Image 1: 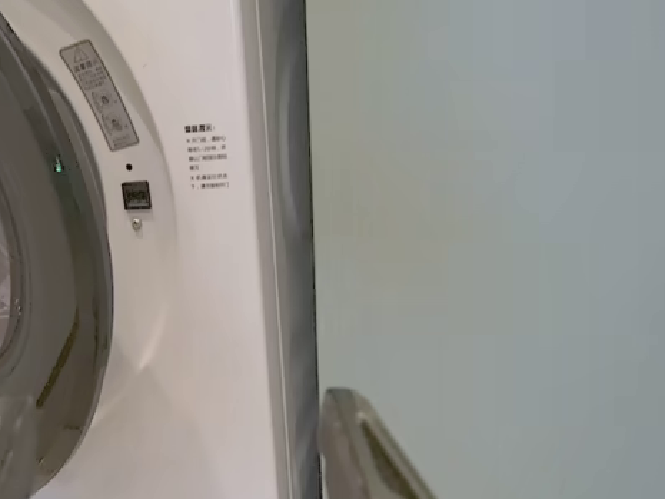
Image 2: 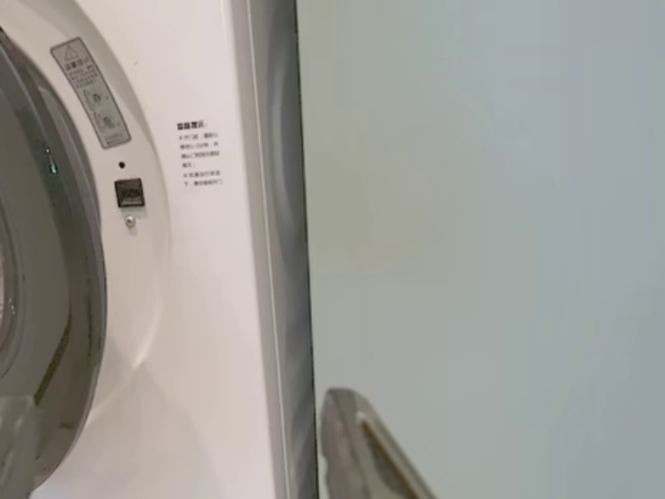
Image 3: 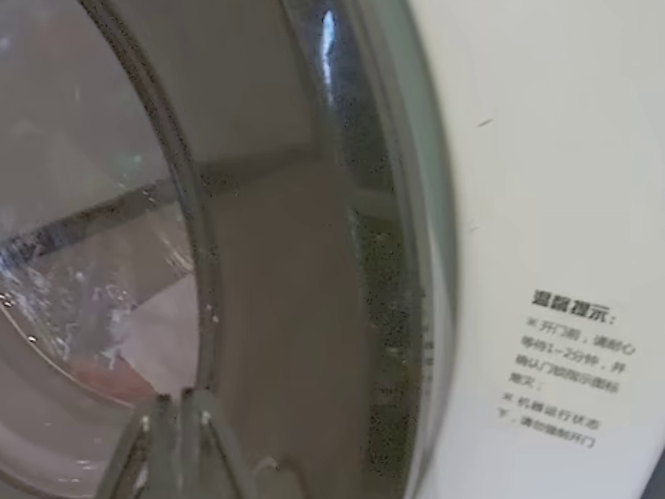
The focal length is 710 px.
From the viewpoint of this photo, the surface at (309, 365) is 20 cm away.
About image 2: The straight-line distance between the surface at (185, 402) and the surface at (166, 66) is 28 cm.
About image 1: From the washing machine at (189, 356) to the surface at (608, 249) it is 31 cm.
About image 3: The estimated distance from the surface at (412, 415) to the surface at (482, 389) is 4 cm.
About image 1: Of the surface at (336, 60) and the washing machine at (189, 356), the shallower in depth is the surface at (336, 60).
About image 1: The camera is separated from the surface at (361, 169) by 51 cm.
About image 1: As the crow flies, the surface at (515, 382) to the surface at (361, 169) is 20 cm.
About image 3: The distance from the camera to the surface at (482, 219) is 21 cm.
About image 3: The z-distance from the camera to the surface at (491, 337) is 22 cm.
